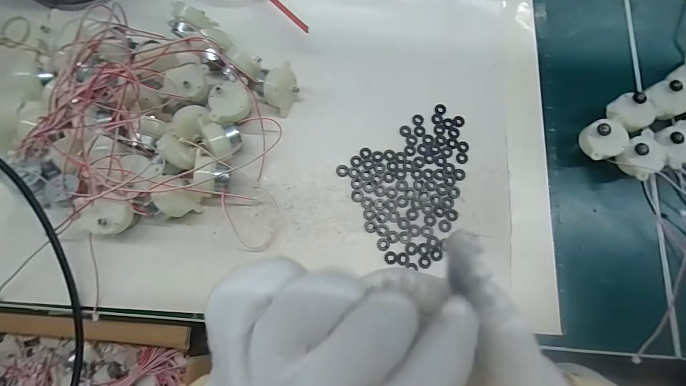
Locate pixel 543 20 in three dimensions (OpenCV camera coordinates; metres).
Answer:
(0.199, -0.172, 0.302)

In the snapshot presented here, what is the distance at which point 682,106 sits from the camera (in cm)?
26.0

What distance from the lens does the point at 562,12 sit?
0.304 metres

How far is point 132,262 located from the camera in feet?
0.805

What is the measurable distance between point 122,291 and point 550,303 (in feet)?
1.132

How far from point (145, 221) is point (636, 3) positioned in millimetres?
514

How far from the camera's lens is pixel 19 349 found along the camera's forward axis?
1.255 ft

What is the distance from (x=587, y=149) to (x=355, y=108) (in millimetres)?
201

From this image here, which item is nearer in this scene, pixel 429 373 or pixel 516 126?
pixel 429 373

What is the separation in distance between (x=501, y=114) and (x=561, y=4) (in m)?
0.139

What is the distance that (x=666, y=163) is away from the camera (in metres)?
0.248

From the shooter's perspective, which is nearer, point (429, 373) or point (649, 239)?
point (429, 373)

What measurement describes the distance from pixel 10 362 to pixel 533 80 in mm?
676

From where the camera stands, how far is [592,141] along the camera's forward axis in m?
0.253

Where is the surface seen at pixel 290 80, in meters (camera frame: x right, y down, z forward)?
(-0.045, -0.096, 0.261)

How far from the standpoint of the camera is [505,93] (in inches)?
11.27

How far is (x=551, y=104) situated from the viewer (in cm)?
28.5

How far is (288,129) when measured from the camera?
0.904ft

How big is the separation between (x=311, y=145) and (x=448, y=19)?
185 mm

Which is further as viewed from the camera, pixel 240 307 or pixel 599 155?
pixel 599 155

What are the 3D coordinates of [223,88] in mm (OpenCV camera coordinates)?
(-99, -87, 252)
